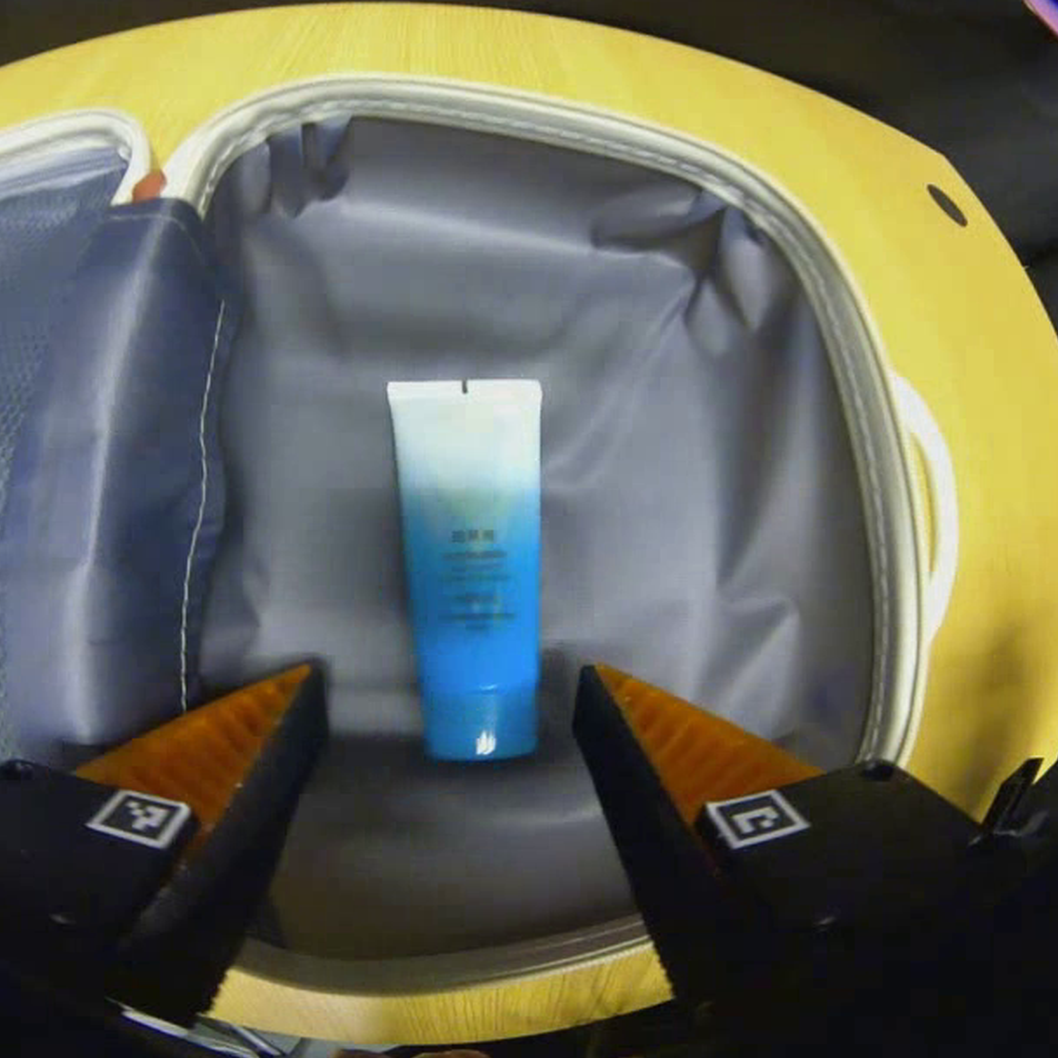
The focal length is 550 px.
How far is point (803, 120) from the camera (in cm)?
29.0
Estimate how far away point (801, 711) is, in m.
0.13
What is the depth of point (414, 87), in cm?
13.5
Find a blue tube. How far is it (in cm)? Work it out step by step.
Pixel: (468, 568)
Edges: (403, 569), (542, 569)
Size in pixels = 542 - 403 = 139 px
Actual size ~ 3.8 cm
Depth = focal length * actual size / size in pixels = 550 * 3.8 / 139 = 15.0 cm
